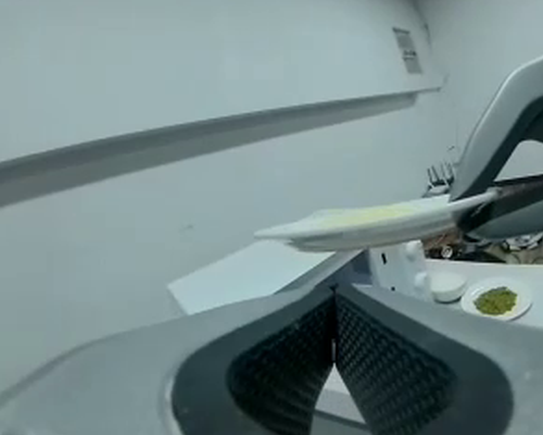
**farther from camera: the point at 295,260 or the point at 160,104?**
point at 160,104

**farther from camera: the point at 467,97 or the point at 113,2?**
point at 467,97

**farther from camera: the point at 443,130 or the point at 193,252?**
point at 443,130

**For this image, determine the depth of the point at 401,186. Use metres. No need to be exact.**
2.5

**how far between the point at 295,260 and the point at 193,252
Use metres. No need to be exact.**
1.1

